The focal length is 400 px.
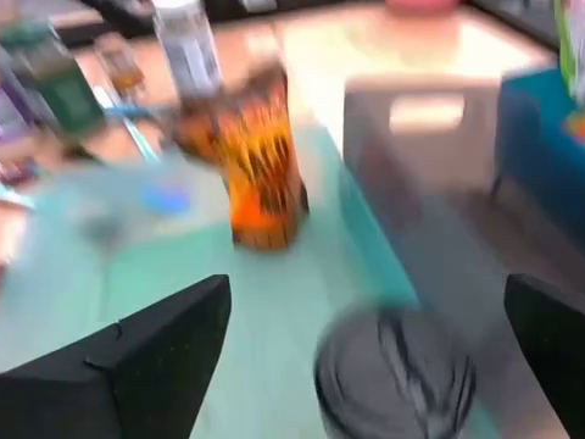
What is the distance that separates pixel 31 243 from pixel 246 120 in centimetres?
21.6

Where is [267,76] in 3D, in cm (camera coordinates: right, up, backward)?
(-1.4, 8.2, -22.9)

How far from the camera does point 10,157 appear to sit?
0.414 metres

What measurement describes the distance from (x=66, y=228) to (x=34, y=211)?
4.6 centimetres

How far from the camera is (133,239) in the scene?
31.3 cm

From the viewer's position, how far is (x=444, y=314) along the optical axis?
23.2cm

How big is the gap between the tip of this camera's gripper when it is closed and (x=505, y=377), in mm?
145

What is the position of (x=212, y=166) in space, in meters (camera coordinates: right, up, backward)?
(-0.046, 0.031, -0.235)

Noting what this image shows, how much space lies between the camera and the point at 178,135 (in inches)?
8.79

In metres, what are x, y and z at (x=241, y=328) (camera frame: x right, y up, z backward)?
(-0.030, -0.066, -0.244)

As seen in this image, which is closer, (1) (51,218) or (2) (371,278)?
(2) (371,278)

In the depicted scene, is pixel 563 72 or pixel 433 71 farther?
pixel 433 71

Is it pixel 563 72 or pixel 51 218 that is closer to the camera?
pixel 563 72

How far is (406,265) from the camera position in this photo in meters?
0.261

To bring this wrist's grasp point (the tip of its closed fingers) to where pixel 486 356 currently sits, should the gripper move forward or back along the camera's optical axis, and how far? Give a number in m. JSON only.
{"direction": "forward", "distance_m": 0.101}

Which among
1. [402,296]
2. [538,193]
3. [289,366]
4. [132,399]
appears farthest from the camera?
[538,193]

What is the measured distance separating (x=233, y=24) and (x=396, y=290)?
55.3cm

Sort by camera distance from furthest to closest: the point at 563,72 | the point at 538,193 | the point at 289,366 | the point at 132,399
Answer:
1. the point at 563,72
2. the point at 538,193
3. the point at 289,366
4. the point at 132,399

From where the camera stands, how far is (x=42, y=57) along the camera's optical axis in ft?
1.201

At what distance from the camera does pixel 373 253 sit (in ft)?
0.894

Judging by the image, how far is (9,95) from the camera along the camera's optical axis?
1.289 feet

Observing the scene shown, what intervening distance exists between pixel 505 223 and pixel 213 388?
22.4 centimetres

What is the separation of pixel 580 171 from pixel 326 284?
171mm

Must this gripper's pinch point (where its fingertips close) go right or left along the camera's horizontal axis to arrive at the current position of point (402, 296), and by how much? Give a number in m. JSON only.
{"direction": "right", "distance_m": 0.049}

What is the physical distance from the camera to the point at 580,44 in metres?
0.274

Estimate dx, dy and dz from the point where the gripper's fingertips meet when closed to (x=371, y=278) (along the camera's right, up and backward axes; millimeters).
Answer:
(32, -20, -150)
